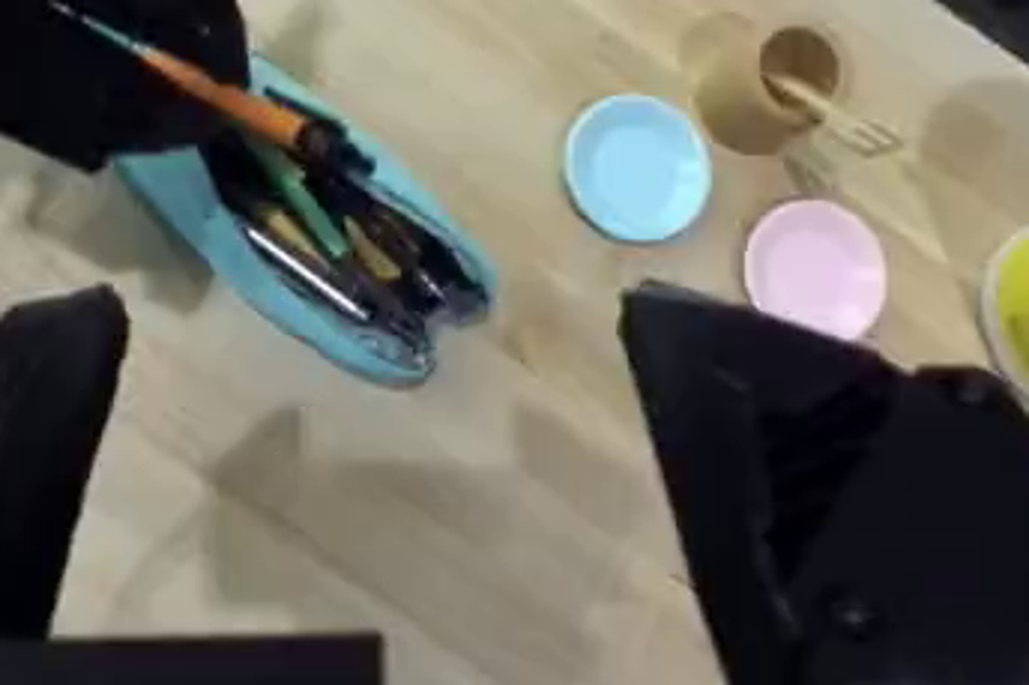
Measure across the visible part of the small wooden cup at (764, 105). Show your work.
Physical size ≈ 6.8 cm
Edges: (764, 28), (764, 154)
Size in the image = 154 − 28 = 126 px
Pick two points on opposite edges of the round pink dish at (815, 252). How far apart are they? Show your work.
Physical size ≈ 7.8 cm
Edges: (749, 240), (887, 289)
Size in the image = √((887 − 749)² + (289 − 240)²) = 146 px
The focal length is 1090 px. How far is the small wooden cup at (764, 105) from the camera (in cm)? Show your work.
Depth = focal length × physical size / size in the image = 1090 × 6.8 / 126 = 58.8 cm
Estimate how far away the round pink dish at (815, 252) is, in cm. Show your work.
Depth = focal length × physical size / size in the image = 1090 × 7.8 / 146 = 58.2 cm
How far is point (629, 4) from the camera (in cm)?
60.4
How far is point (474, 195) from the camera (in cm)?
57.4
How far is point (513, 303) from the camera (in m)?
0.567
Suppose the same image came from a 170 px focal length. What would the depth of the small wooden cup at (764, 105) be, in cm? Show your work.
Depth = focal length × physical size / size in the image = 170 × 6.8 / 126 = 9.2 cm
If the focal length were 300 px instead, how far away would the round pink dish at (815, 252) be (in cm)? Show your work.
Depth = focal length × physical size / size in the image = 300 × 7.8 / 146 = 16.0 cm
